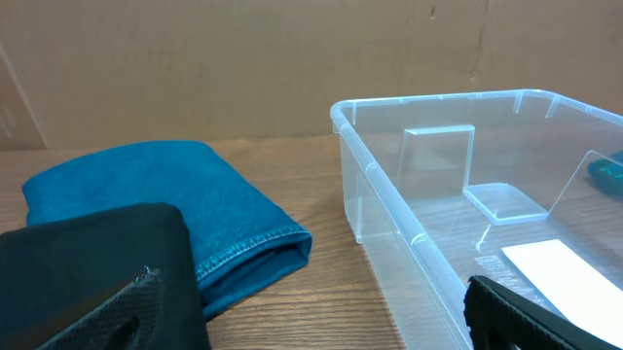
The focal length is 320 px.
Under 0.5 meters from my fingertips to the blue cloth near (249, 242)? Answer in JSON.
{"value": true}
